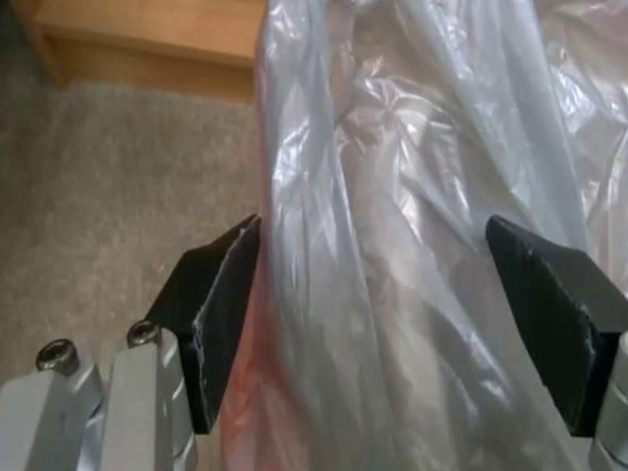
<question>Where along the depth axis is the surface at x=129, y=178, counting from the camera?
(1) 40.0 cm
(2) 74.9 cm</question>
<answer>(1)</answer>
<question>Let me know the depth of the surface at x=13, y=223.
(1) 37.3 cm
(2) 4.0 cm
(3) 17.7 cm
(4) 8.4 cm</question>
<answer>(1)</answer>
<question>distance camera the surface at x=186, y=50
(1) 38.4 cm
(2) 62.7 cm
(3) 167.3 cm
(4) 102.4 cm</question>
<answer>(1)</answer>
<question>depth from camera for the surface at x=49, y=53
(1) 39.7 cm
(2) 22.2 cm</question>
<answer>(1)</answer>
